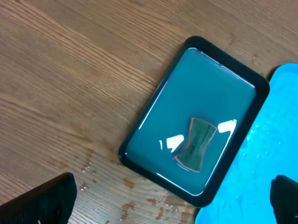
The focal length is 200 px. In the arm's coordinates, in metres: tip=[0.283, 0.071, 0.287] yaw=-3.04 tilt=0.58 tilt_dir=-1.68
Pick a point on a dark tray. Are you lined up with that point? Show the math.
Dark tray: at (145, 118)
Where the gripper would land: (152, 146)
Error right in the image: about -0.014 m
Error up in the image: about 0.052 m
Image right, in the arm's axes = (cos(yaw), sin(yaw)) = (cos(-3.04), sin(-3.04)) = (-0.995, -0.101)
Image up, in the arm's axes = (-sin(yaw), cos(yaw)) = (0.101, -0.995)
Move = error right * image right + error up * image up = -0.014 * (-0.995, -0.101) + 0.052 * (0.101, -0.995) = (0.019, -0.050) m
Goal = tip + move = (0.283, 0.071) + (0.019, -0.050) = (0.302, 0.021) m
Length of the move = sqrt(0.019^2 + (-0.050)^2) = 0.053 m
Lined up (within 0.02 m)? 0.053 >= 0.02, so no
